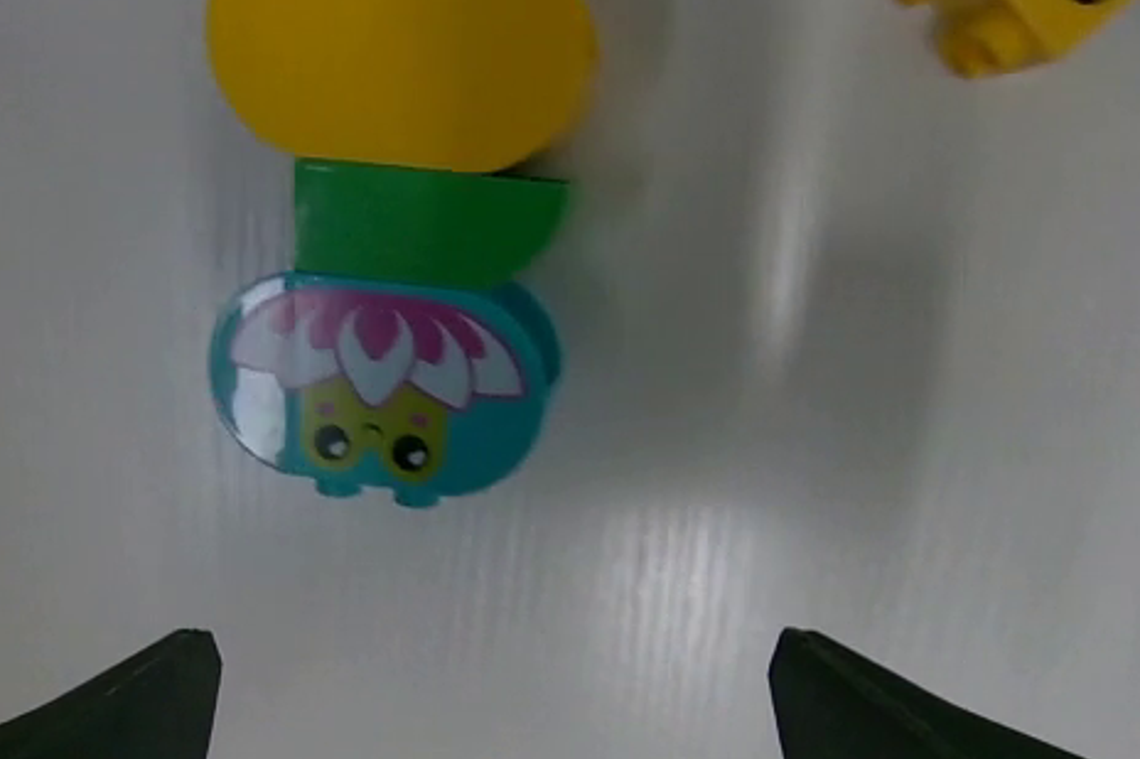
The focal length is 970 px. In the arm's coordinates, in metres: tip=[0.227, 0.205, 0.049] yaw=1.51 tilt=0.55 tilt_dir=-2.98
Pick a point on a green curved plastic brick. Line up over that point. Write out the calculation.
Green curved plastic brick: pixel (445, 229)
Spot straight below the gripper: (535, 522)
Gap right in the picture: about -0.013 m
Gap up in the picture: about 0.061 m
Picture right, in the arm's axes = (cos(yaw), sin(yaw)) = (cos(1.51), sin(1.51)) = (0.061, 0.998)
Picture up, in the arm's axes = (-sin(yaw), cos(yaw)) = (-0.998, 0.061)
Move = gap right * picture right + gap up * picture up = -0.013 * (0.061, 0.998) + 0.061 * (-0.998, 0.061) = (-0.062, -0.009) m
Target = tip + move = (0.227, 0.205) + (-0.062, -0.009) = (0.165, 0.196) m
Length of the move = sqrt((-0.062)^2 + (-0.009)^2) = 0.063 m
Lined up before moving (within 0.02 m)? 0.063 >= 0.02, so no
